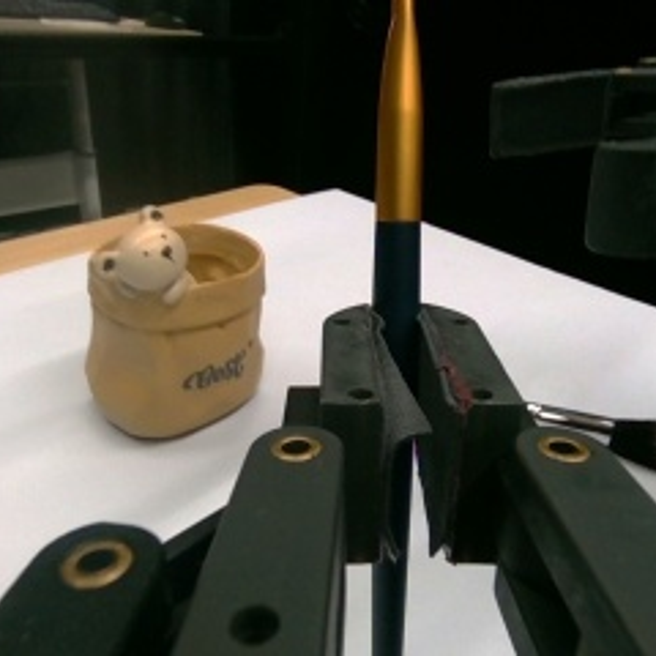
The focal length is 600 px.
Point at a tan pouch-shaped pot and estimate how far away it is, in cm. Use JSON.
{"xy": [173, 353], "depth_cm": 25.0}
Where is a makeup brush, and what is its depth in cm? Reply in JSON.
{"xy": [643, 438], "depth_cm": 28.4}
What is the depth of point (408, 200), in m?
0.087
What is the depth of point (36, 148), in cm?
162.5
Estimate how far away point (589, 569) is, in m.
0.045
